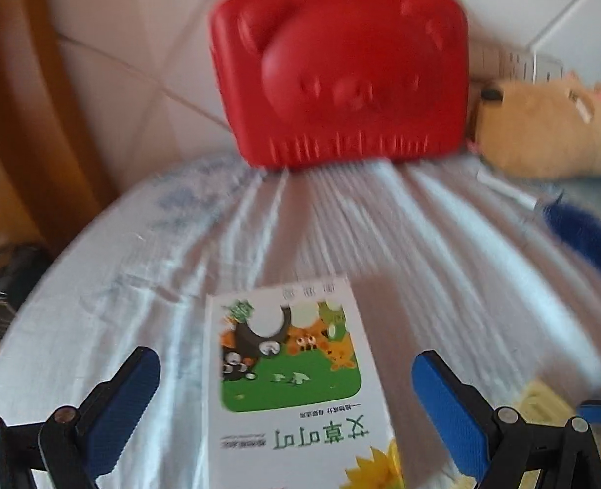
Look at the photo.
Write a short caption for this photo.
A robot gripper faces a white box with cartoon animals on it, with a red bear-faced case behind.
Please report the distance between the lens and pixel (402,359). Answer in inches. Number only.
7.1
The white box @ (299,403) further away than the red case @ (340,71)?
Nope.
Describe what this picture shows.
A gripper with blue pads reaches over a pale, wrinkled cloth surface holding a white box with a cartoon picture and Chinese text, with a red case embossed with a bear face and a tan plush-like object near the tiled wall behind.
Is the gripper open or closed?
It is open.
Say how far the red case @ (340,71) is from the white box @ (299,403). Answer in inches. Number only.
11.4
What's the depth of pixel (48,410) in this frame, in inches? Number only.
6.2
